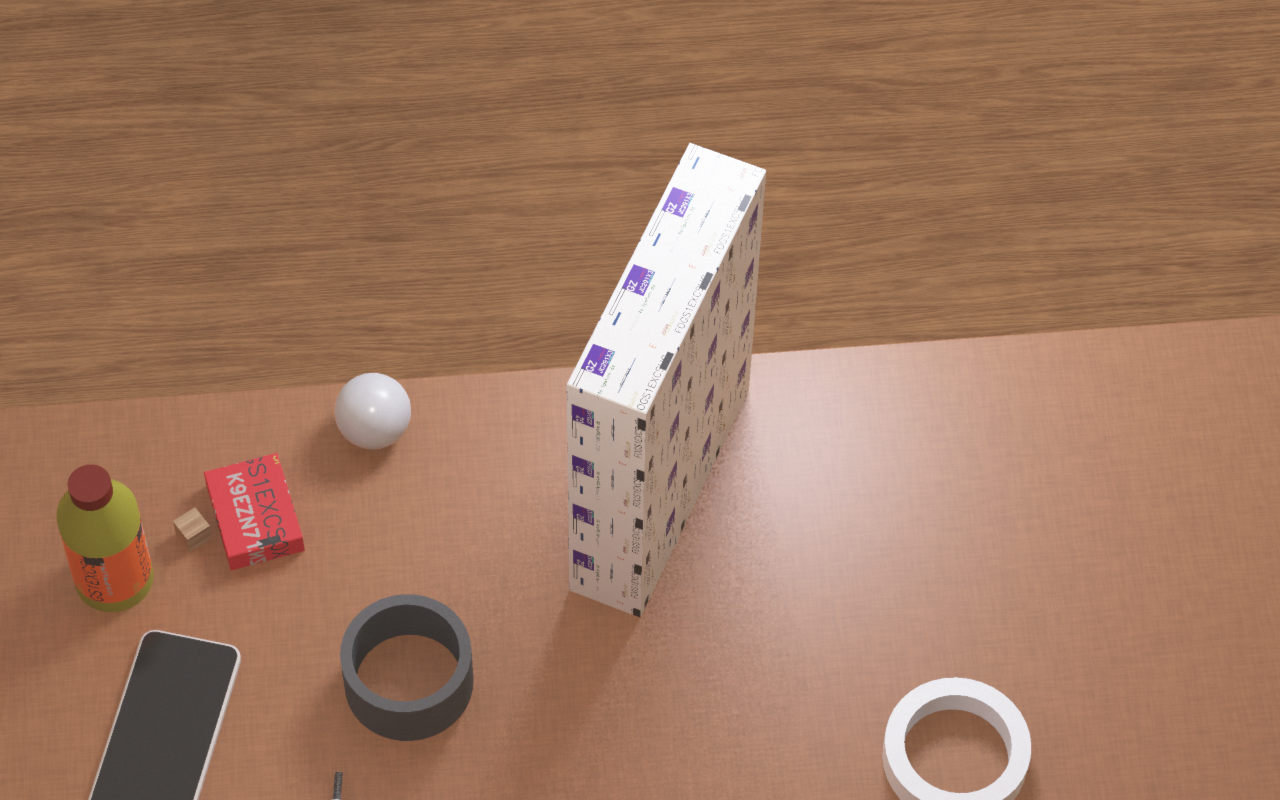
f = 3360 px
> What depth does the camera see the spot at [101, 584] at? Use a full sentence.
The distance between the lens and the spot at [101, 584] is 7.9 ft.
> Estimate the camera's range to the bottle seen at [104, 540]. Use a full sentence.
Looking through the camera, the bottle seen at [104, 540] is about 7.7 ft away.
> Guess how far the ball seen at [372, 411] is from the lens. Use a full sentence.
Seen from the camera, the ball seen at [372, 411] lies at a depth of 8.1 ft.
> What's the camera depth reading for the cube seen at [192, 529]? Use a full sentence.
Looking through the camera, the cube seen at [192, 529] is about 8.0 ft away.
> Where along the depth axis is the spot at [226, 380], counting from the camera? Use a full sentence.
In camera coordinates, the spot at [226, 380] has a depth of 11.7 ft.
> How far is the box seen at [254, 511] from me, looking through this camera? Use a full sentence.
The camera sees the box seen at [254, 511] at a depth of 8.0 ft.
> i need the depth for the spot at [545, 413]
Use a full sentence.
The spot at [545, 413] is at a depth of 8.3 ft.
